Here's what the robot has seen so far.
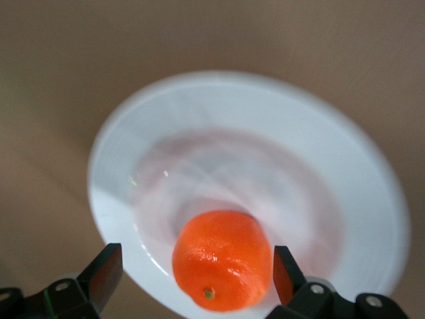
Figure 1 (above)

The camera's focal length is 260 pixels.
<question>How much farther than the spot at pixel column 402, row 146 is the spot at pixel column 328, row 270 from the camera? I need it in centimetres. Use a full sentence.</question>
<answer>Behind the spot at pixel column 402, row 146, at a greater camera distance, sits the spot at pixel column 328, row 270, by 4.4 centimeters.</answer>
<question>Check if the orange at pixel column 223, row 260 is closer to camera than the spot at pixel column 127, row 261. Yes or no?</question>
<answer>Yes.</answer>
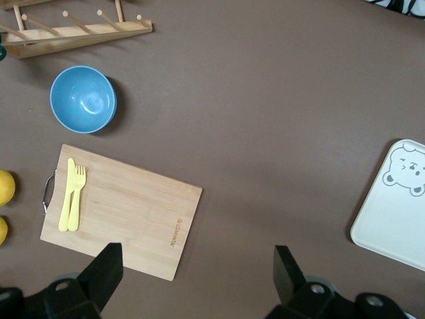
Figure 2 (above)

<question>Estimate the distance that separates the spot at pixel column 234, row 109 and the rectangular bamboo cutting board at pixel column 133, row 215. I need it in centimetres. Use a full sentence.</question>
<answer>distance from the spot at pixel column 234, row 109 to the rectangular bamboo cutting board at pixel column 133, row 215 is roughly 33.4 centimeters</answer>
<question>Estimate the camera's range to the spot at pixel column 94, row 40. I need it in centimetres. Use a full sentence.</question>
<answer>As far as I can tell, the spot at pixel column 94, row 40 is 54.7 centimeters from the camera.</answer>
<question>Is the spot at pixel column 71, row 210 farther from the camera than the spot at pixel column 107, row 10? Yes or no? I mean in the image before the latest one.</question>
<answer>Yes.</answer>
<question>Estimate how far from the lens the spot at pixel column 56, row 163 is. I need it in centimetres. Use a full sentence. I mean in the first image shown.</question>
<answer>The picture puts the spot at pixel column 56, row 163 at a depth of 23.2 centimeters.</answer>
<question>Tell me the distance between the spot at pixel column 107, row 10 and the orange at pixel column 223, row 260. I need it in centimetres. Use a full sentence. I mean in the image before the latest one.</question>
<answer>The distance of the spot at pixel column 107, row 10 from the orange at pixel column 223, row 260 is about 17.5 centimeters.</answer>
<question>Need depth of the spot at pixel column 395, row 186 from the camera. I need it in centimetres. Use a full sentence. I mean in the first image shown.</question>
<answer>Measured from the camera, the spot at pixel column 395, row 186 is 15.5 centimeters away.</answer>
